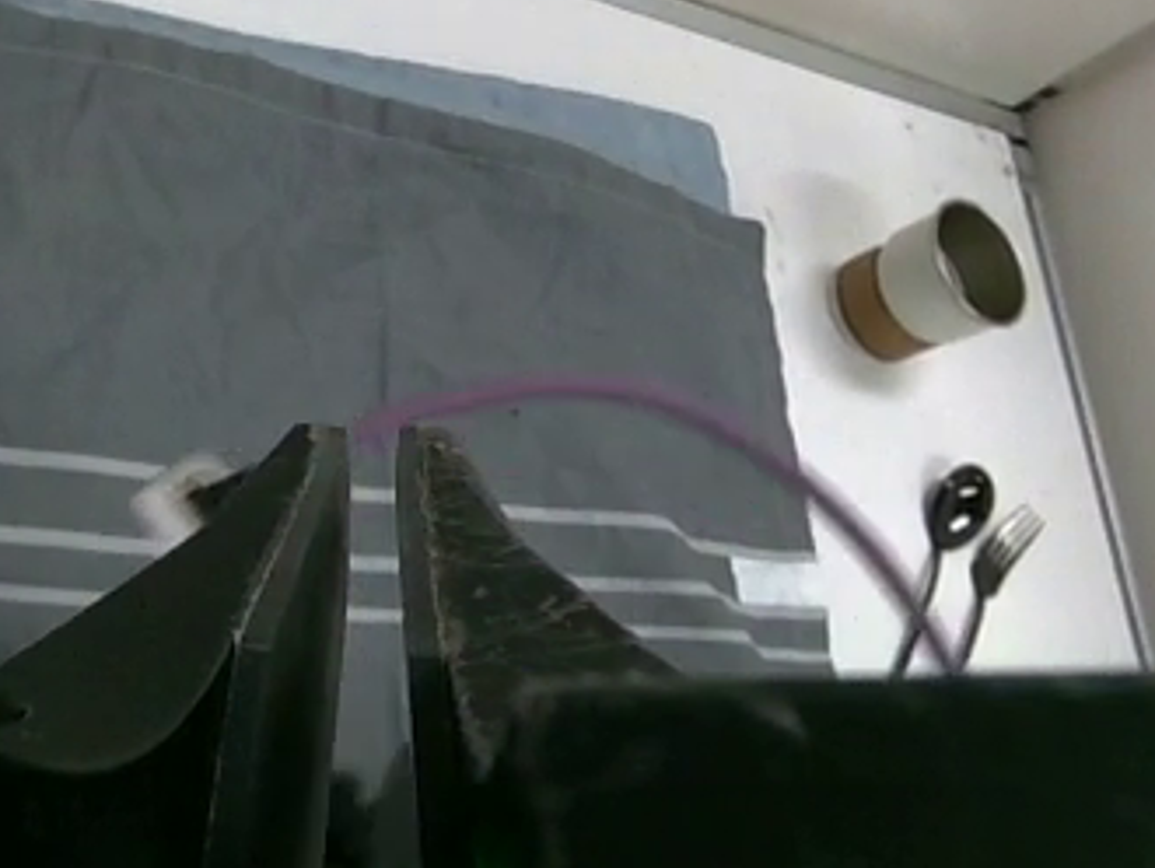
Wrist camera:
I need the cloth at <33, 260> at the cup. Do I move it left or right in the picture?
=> right
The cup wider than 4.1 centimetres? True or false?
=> True
